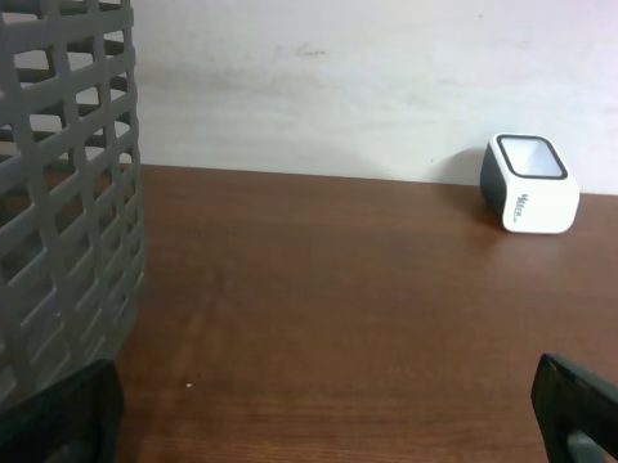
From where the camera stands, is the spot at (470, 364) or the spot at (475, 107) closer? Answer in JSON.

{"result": "spot at (470, 364)"}

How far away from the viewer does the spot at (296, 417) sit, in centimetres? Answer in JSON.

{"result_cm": 27.8}

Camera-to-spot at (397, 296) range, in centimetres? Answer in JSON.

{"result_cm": 38.8}

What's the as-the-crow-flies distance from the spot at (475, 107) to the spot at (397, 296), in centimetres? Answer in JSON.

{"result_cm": 32.9}

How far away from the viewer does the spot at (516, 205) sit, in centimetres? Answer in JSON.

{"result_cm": 48.2}

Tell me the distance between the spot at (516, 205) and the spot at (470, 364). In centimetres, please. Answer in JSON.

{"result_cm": 24.4}

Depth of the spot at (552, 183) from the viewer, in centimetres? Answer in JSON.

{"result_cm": 47.9}

